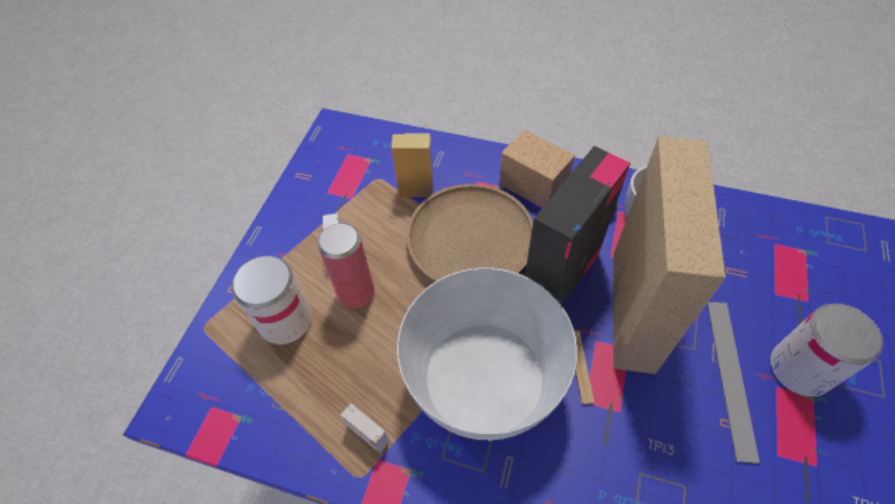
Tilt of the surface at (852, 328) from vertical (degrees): 90°
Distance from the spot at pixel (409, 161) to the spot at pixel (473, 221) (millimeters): 132mm
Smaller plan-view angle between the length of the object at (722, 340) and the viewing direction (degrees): 8°
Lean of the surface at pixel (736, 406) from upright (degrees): 90°
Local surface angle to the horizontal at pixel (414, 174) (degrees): 90°
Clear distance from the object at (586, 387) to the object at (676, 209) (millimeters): 34mm
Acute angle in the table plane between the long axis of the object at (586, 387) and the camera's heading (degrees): 1°
